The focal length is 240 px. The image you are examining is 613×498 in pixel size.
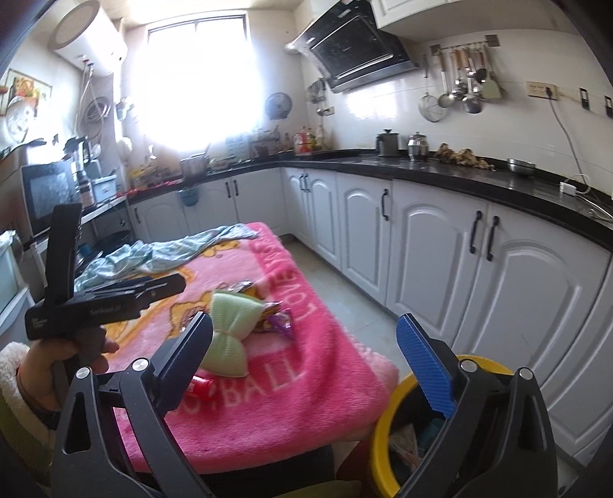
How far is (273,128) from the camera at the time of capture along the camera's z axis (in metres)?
2.15

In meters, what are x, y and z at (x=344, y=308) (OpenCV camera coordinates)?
(0.216, 0.305, 1.230)

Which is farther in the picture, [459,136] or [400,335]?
[459,136]

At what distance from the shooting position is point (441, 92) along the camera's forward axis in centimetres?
87.7

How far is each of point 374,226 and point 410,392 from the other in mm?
792

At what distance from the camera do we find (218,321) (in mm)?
315

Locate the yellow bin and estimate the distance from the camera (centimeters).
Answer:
(387, 425), 22.1 centimeters

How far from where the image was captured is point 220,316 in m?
0.32

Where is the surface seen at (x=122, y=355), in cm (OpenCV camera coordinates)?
(-33.5, 19.0, 30.4)

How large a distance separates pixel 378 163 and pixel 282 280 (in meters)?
0.67

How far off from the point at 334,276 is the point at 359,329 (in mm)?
501

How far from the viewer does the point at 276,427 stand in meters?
0.21

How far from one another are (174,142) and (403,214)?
2.05m

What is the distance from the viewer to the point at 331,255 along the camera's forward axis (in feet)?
4.81

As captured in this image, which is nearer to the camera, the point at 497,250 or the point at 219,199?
the point at 497,250

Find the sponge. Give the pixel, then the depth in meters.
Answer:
(230,337), 0.303 meters

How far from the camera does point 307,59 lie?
6.170 ft

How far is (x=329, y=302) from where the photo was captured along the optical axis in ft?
4.25

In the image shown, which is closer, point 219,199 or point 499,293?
point 499,293
